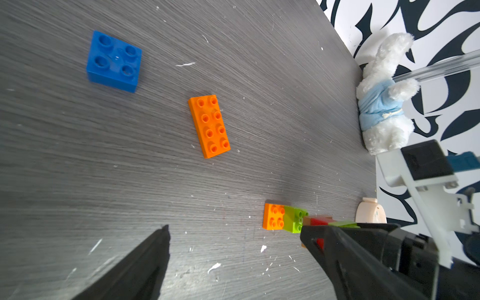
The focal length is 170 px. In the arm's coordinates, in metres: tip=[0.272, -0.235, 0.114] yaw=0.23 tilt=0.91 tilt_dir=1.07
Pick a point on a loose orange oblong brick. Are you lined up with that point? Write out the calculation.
Loose orange oblong brick: pixel (208, 125)
Spot straight below the gripper: (181, 211)
Offset right in the picture ≈ 0.022 m
Offset up in the picture ≈ 0.084 m
Picture right, in the arm's axes = (cos(yaw), sin(yaw)) = (cos(0.23), sin(0.23)) = (0.974, 0.228)
Picture up, in the arm's axes = (-sin(yaw), cos(yaw)) = (-0.228, 0.974)
Move = offset right * picture right + offset up * picture up = 0.022 * (0.974, 0.228) + 0.084 * (-0.228, 0.974) = (0.002, 0.087) m
Target = tip + move = (0.272, -0.235) + (0.002, 0.087) = (0.274, -0.148) m
Distance to move = sqrt(0.002^2 + 0.087^2) = 0.087 m
Lined up (within 0.02 m)? 0.087 >= 0.02, so no
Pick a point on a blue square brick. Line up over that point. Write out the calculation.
Blue square brick: pixel (114, 61)
Spot straight below the gripper: (181, 211)
Offset right in the picture ≈ -0.066 m
Offset up in the picture ≈ 0.116 m
Picture right, in the arm's axes = (cos(yaw), sin(yaw)) = (cos(0.23), sin(0.23)) = (0.974, 0.228)
Picture up, in the arm's axes = (-sin(yaw), cos(yaw)) = (-0.228, 0.974)
Move = offset right * picture right + offset up * picture up = -0.066 * (0.974, 0.228) + 0.116 * (-0.228, 0.974) = (-0.091, 0.098) m
Target = tip + move = (0.272, -0.235) + (-0.091, 0.098) = (0.181, -0.137) m
Distance to move = sqrt((-0.091)^2 + 0.098^2) = 0.134 m
Already lined up (within 0.02 m)? 0.134 >= 0.02, so no
